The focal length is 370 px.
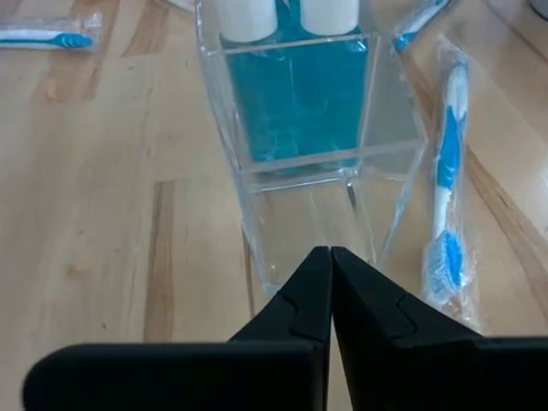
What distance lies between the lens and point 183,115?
0.771 ft

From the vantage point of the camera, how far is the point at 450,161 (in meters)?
0.188

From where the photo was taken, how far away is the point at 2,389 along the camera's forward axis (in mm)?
145

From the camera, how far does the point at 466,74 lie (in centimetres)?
23.5

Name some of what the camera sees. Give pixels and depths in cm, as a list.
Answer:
- station [450, 171]: 18.5 cm

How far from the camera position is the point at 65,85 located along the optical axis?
0.262 m

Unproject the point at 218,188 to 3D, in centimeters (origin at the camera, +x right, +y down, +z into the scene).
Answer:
(-2.8, -0.9, 19.7)

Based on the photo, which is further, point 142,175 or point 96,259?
point 142,175

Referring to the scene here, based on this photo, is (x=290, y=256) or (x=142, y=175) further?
(x=142, y=175)

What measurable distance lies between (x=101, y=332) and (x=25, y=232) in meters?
0.072

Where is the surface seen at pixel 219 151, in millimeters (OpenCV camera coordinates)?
(-30, -31, 214)

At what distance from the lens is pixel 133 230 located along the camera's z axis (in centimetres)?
18.5

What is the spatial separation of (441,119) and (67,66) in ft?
0.853

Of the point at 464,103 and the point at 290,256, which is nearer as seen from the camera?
the point at 290,256

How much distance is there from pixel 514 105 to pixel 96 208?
0.250 metres

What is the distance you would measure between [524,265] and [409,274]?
0.052m

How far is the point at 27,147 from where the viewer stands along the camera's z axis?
0.741ft

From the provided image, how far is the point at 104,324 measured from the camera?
6.19 inches
